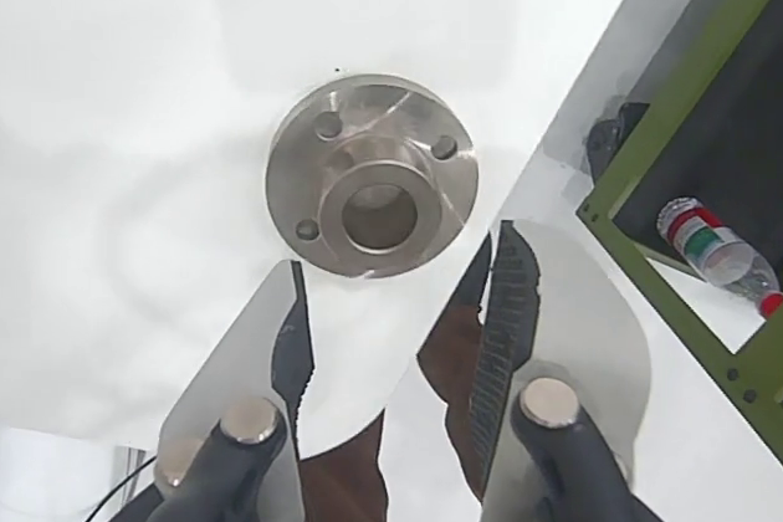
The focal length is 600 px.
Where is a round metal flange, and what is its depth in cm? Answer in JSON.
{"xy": [370, 182], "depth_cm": 14.0}
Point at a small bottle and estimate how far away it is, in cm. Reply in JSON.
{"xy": [685, 223], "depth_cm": 75.2}
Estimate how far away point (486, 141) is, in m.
0.16
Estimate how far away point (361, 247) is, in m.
0.15
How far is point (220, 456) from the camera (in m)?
0.08
